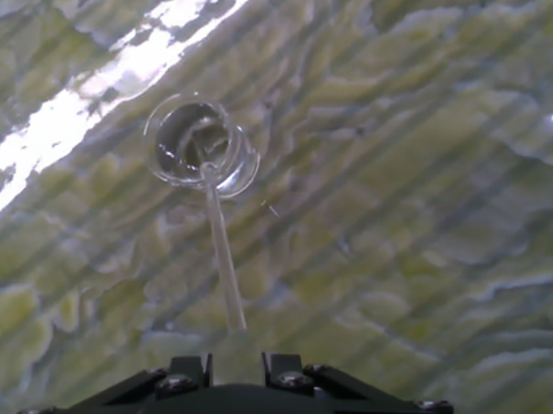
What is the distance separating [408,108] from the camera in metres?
0.490

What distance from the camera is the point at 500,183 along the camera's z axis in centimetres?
46.9

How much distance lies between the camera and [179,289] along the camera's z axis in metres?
0.513

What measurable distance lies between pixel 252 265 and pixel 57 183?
202 mm

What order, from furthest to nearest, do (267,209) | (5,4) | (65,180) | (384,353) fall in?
(5,4) > (65,180) > (267,209) > (384,353)

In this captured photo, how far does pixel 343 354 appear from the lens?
1.570 ft

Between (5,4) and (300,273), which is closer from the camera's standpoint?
(300,273)

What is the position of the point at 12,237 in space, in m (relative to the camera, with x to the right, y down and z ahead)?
(-0.247, 0.029, 0.554)

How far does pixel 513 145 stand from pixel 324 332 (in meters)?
0.205

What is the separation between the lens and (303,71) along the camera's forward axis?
51.3cm

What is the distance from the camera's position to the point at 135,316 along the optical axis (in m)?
0.519

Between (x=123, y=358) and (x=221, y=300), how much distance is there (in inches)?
4.02

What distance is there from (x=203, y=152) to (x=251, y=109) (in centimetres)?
5.6

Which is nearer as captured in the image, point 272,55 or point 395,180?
point 395,180

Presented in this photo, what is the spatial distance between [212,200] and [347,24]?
0.186 meters

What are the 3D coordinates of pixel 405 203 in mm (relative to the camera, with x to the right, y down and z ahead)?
(102, -3, 482)

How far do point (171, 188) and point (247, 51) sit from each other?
13.8cm

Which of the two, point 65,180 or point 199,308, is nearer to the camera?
point 199,308

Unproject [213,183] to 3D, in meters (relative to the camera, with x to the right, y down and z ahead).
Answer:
(-0.053, -0.020, 0.502)

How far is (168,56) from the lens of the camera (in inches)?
21.27

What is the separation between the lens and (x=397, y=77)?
1.624 ft

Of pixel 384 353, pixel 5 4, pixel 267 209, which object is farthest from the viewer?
pixel 5 4

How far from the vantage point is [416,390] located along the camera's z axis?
464mm
